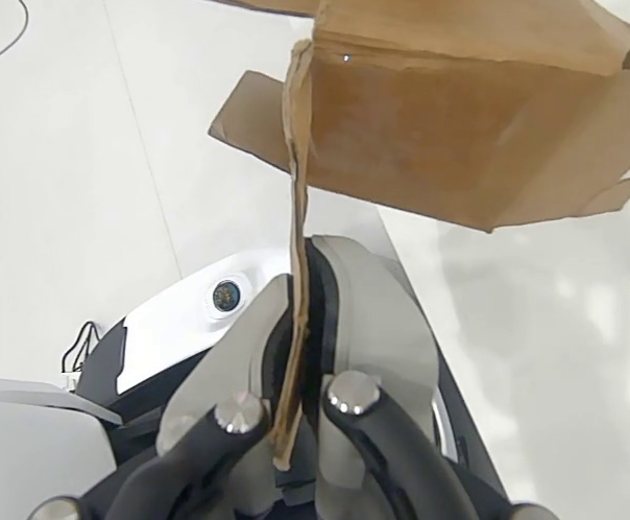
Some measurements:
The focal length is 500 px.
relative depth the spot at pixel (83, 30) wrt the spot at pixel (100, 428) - 4.3 feet
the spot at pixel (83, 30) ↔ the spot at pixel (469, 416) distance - 6.2 feet
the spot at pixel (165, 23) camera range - 5.0 feet
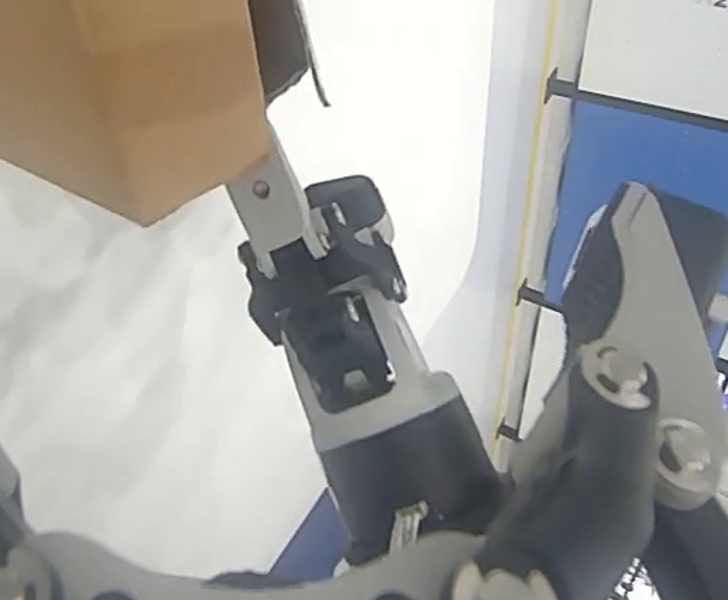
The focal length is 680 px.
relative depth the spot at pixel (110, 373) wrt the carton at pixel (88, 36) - 0.6 feet
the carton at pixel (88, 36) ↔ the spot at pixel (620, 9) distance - 11.2 feet
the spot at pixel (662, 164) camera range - 11.1 feet
